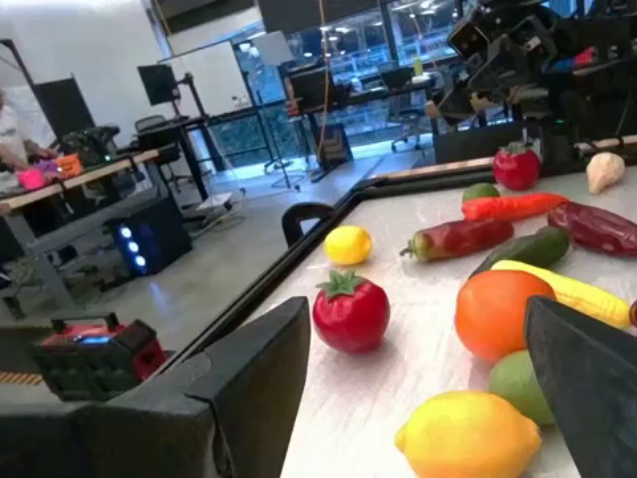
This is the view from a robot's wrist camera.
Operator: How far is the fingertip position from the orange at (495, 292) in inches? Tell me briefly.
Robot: The orange at (495, 292) is 8.0 in away.
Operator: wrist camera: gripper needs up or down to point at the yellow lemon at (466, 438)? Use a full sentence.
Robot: It has to go down to point at the yellow lemon at (466, 438).
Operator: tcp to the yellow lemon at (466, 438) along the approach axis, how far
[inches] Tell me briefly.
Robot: 3.1 in.
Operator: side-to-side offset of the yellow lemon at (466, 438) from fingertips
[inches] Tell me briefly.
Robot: I'd say 1.4 in to the right.
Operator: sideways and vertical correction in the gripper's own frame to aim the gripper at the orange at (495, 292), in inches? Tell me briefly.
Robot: Move 2.8 in to the right and 3.1 in down.
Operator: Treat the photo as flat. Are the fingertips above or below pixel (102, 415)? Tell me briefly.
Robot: The fingertips appear above pixel (102, 415) in the photo.
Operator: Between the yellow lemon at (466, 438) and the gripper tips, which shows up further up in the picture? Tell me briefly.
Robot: The gripper tips are further up in the picture.
